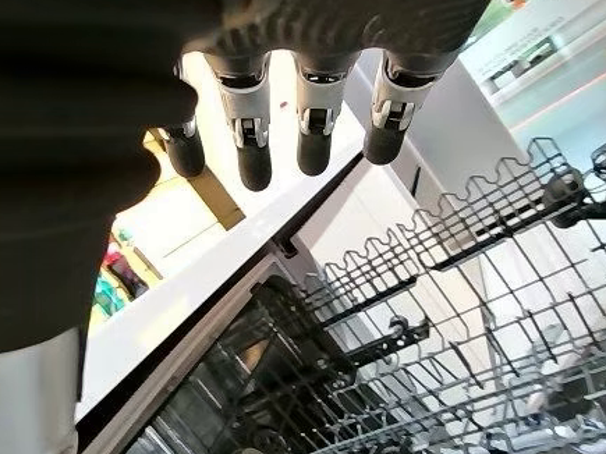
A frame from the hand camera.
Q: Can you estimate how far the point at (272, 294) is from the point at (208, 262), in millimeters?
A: approx. 178 millimeters
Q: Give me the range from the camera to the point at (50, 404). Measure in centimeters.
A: approx. 6.7 centimeters
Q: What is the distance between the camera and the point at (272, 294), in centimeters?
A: approx. 61.2 centimeters
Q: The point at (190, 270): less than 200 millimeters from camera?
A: no
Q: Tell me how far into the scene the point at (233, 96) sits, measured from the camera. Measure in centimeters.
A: approx. 15.7 centimeters
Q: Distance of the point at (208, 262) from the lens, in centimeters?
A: approx. 45.4 centimeters
